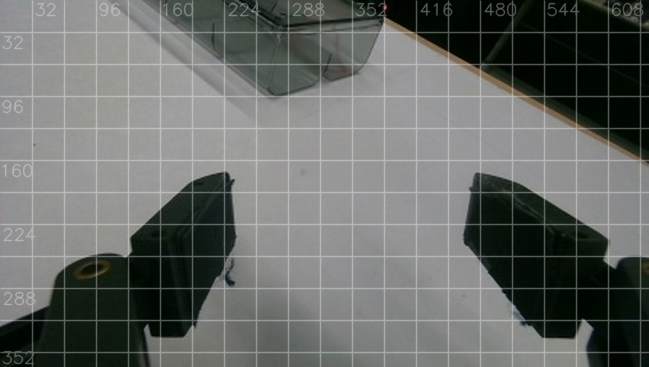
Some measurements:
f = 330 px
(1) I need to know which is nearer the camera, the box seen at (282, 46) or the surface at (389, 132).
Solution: box seen at (282, 46)
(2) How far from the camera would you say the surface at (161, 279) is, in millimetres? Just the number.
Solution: 64
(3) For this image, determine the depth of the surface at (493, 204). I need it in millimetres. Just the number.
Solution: 87
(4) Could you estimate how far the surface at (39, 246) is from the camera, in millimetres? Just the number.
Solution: 118
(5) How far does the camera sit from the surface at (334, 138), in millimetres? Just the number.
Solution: 219
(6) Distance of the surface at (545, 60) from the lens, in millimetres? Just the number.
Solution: 1392
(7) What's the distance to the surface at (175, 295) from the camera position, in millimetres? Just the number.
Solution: 65
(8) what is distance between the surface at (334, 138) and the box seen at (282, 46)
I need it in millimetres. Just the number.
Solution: 65
